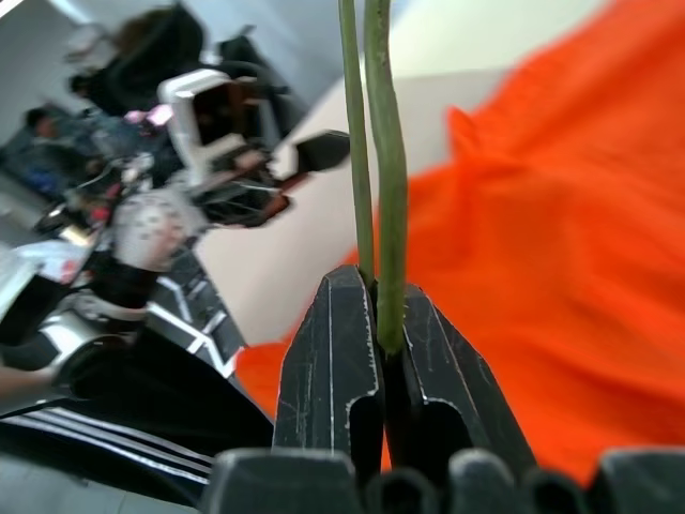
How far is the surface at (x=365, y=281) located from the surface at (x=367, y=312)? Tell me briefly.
Between the surface at (x=365, y=281) and the surface at (x=367, y=312), the distance is 0.014 metres.
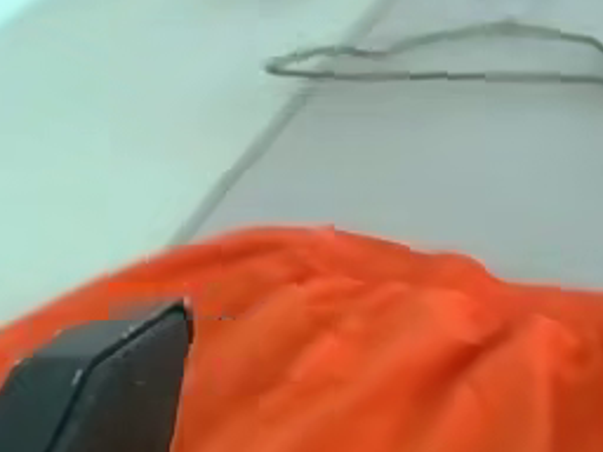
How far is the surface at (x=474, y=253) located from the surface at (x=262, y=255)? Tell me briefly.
Between the surface at (x=474, y=253) and the surface at (x=262, y=255), the distance is 0.100 metres.
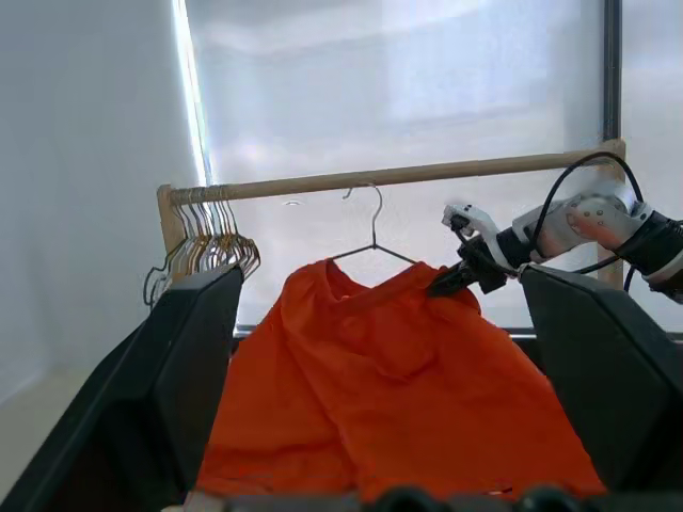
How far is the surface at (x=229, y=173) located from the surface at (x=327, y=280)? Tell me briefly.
Between the surface at (x=229, y=173) and the surface at (x=327, y=280), the distance is 0.575 metres.
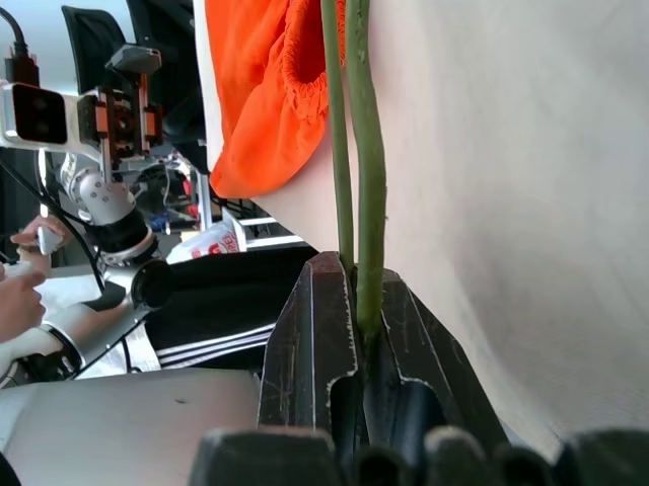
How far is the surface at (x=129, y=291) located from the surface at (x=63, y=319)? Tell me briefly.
Between the surface at (x=129, y=291) and the surface at (x=63, y=319), the distance is 0.066 metres.
